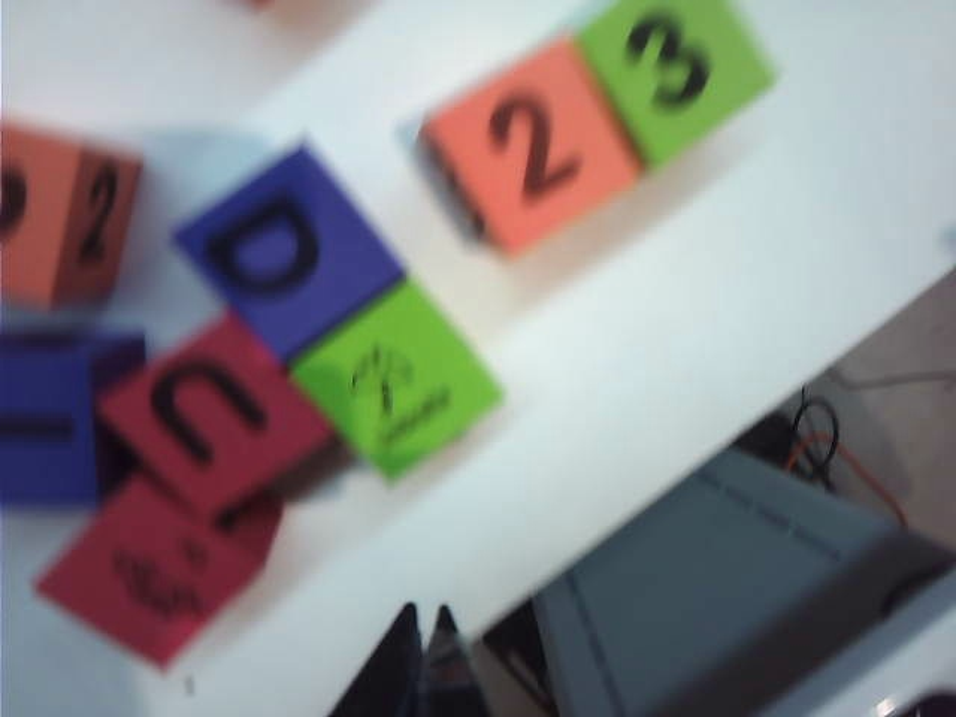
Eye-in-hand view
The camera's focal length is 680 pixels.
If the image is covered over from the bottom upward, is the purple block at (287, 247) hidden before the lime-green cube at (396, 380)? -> no
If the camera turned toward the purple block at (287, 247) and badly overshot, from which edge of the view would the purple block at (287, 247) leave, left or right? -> right
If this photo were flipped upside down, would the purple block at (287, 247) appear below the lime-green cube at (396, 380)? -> yes
